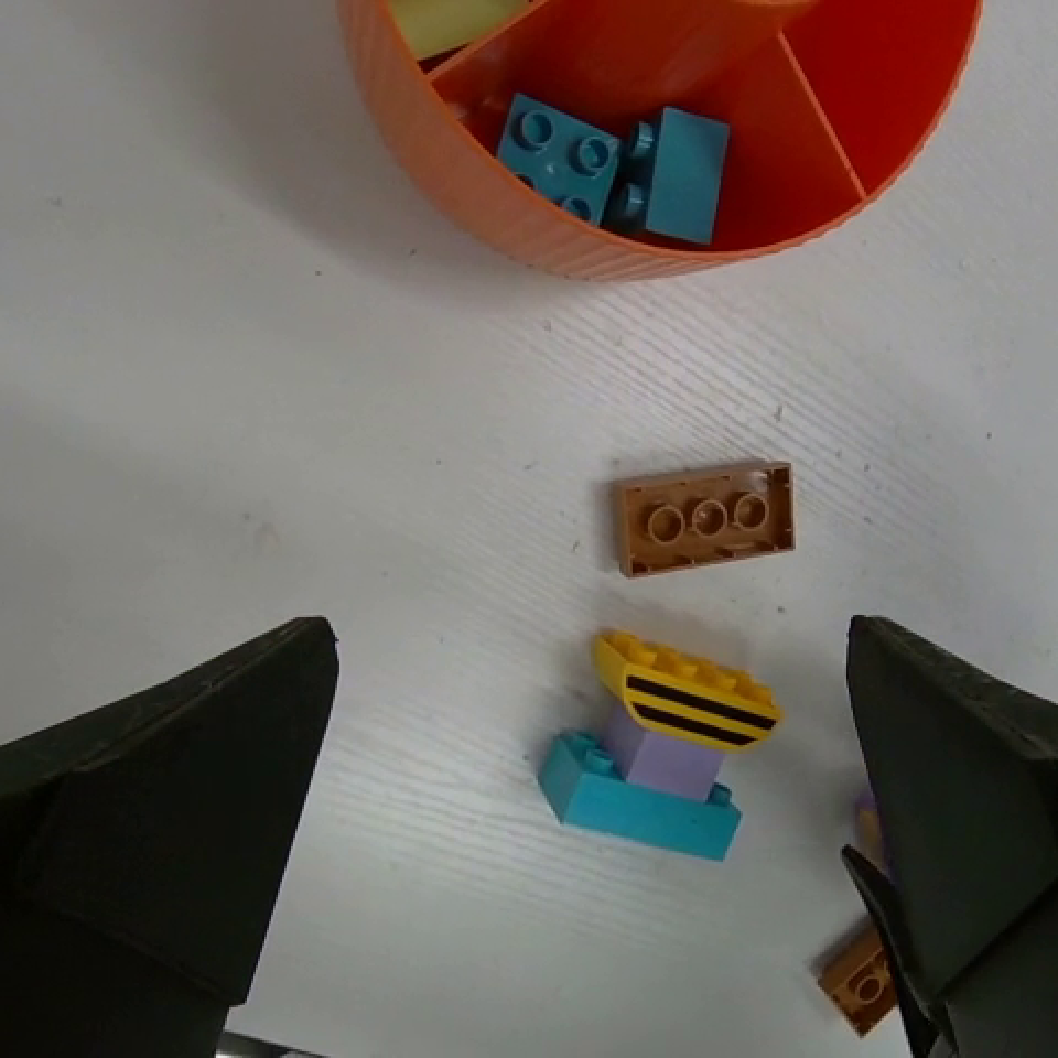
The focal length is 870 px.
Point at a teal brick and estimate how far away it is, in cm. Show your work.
Location: (580, 781)
Opposite edges: (543, 765), (732, 838)
Span in the image = √((732 − 543)² + (838 − 765)²) = 203 px
Real span ≈ 7.0 cm
Distance from the camera = focal length × real span ÷ span in the image = 870 × 7.0 ÷ 203 = 30.0 cm
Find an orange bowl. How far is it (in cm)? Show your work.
Location: (856, 78)
Opposite edges: (386, 139), (924, 139)
Span in the image = 924 − 386 = 538 px
Real span ≈ 13.2 cm
Distance from the camera = focal length × real span ÷ span in the image = 870 × 13.2 ÷ 538 = 21.3 cm
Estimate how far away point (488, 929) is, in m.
0.310
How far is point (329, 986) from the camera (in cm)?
29.5
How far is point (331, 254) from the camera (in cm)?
25.3
